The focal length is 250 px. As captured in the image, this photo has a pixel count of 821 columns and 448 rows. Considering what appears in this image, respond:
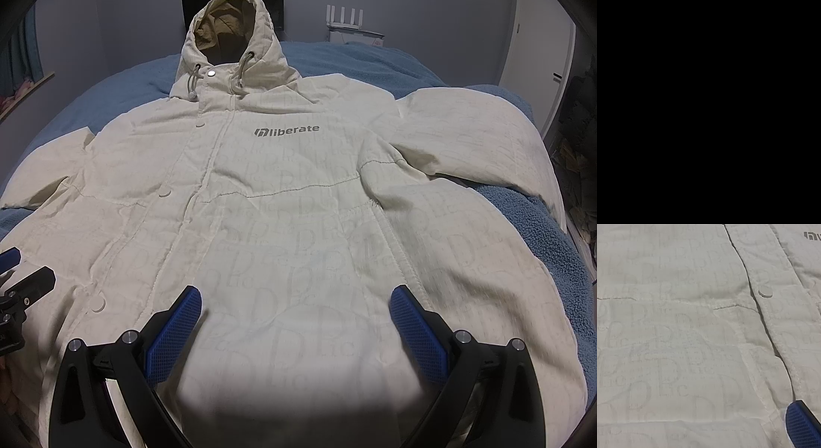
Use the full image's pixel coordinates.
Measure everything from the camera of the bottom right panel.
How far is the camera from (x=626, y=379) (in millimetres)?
151

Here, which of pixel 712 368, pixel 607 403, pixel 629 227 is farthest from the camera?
pixel 629 227

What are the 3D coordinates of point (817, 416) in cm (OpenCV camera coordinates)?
(7.2, 5.2, 15.1)

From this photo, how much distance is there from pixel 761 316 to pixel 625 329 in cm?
11.7

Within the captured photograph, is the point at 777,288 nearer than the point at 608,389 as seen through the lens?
No

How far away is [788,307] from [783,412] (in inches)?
4.38

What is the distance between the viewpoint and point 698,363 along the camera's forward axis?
6.77 inches

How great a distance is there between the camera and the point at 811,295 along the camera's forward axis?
246 millimetres

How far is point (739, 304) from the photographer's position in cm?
23.5

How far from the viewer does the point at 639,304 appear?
221 millimetres

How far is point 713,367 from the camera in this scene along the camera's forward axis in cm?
17.1

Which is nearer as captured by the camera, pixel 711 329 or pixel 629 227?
pixel 711 329

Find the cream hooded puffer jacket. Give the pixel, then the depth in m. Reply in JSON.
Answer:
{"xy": [683, 310], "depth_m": 0.220}

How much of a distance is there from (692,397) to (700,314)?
0.299 feet

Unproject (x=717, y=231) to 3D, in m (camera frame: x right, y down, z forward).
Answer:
(0.012, -0.135, 0.311)

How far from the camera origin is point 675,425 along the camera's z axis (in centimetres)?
12.9

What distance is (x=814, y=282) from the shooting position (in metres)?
0.259

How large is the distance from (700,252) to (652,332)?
0.428ft
